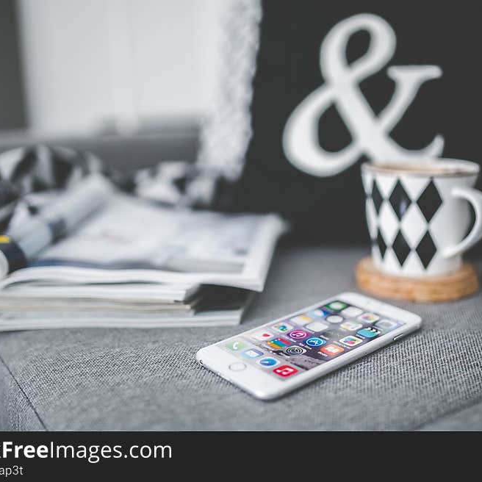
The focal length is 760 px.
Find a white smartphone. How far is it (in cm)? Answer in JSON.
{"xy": [306, 343], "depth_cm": 45.8}
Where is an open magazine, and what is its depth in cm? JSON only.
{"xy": [116, 264], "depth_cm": 52.8}
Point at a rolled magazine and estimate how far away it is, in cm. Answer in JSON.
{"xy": [37, 231], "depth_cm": 54.8}
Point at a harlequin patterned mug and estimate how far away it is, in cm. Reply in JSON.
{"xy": [423, 214], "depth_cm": 51.9}
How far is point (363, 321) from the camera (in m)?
0.485
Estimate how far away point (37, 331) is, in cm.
50.0
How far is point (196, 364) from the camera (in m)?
0.451
